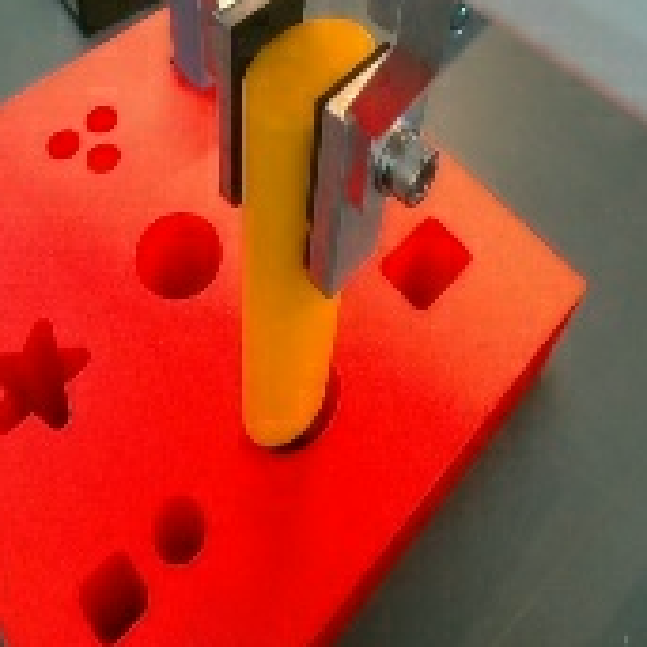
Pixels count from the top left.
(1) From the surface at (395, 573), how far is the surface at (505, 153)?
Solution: 209 millimetres.
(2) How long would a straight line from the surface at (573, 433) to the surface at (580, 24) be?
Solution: 239 millimetres.
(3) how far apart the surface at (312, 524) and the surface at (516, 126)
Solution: 258 millimetres.
